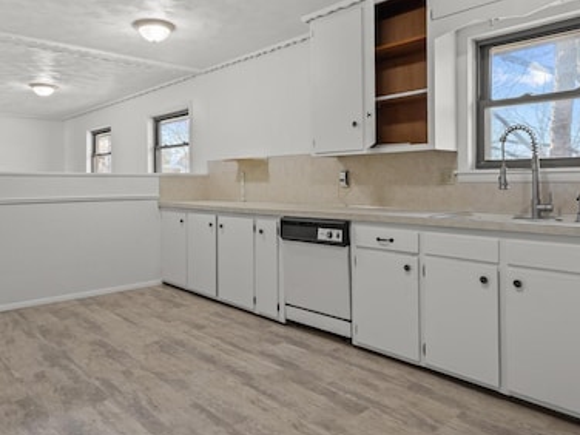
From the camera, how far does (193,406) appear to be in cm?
230

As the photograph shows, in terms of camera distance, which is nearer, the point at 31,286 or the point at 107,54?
the point at 31,286

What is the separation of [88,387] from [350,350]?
62.7 inches

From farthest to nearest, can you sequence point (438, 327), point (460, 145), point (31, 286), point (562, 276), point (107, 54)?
point (107, 54) → point (31, 286) → point (460, 145) → point (438, 327) → point (562, 276)

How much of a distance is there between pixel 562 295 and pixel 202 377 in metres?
1.83

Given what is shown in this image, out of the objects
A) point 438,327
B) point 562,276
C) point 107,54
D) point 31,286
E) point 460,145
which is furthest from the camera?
point 107,54

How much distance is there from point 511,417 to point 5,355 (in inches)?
114

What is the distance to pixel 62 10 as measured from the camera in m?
3.72

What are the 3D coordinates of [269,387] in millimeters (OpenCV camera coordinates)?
(-117, 902, 2525)

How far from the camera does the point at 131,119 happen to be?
7.18 metres

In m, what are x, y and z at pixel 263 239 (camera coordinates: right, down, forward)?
(-0.22, 0.18, 3.74)

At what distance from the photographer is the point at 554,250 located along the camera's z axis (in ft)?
7.29

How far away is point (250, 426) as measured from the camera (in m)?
2.13

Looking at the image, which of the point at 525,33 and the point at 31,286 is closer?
the point at 525,33

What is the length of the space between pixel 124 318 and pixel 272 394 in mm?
1758

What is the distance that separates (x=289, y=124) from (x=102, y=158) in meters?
4.99

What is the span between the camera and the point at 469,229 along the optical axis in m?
2.51

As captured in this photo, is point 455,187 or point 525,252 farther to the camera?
point 455,187

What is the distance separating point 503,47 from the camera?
306cm

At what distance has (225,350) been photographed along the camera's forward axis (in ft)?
10.0

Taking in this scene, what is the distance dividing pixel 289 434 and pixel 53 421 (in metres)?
1.08

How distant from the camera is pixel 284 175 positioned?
4.61 meters

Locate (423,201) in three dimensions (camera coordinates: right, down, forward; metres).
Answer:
(0.94, -0.12, 3.42)
